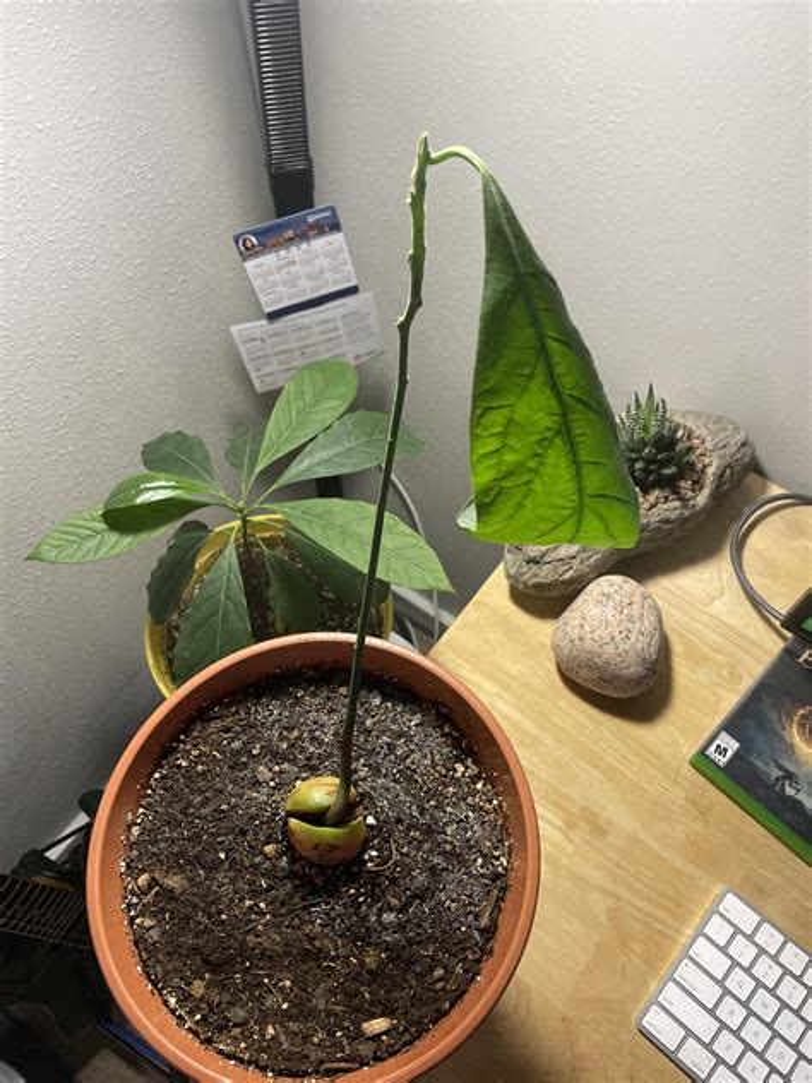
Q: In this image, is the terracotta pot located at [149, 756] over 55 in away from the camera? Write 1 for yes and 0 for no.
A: 0
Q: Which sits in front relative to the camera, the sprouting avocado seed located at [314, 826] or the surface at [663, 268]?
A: I'd say the sprouting avocado seed located at [314, 826].
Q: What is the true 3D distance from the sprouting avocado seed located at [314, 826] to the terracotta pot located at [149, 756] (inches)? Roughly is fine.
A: My estimate is 5 in.
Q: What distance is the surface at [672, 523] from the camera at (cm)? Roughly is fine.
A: The surface at [672, 523] sits about 88 cm away.
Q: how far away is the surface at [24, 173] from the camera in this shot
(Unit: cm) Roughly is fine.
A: 77 cm from the camera.
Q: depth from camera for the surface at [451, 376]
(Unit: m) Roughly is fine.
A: 1.06 m from the camera.
